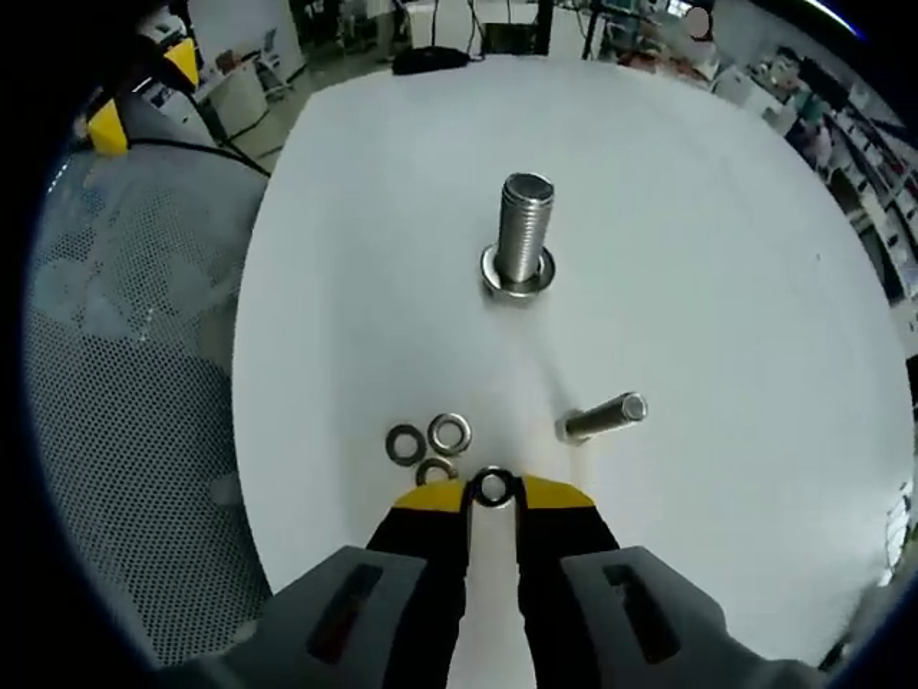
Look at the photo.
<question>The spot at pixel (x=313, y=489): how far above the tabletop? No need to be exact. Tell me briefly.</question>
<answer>It's 0 cm up.</answer>
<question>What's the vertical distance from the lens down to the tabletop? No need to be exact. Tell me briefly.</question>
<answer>The camera is at 14 cm.</answer>
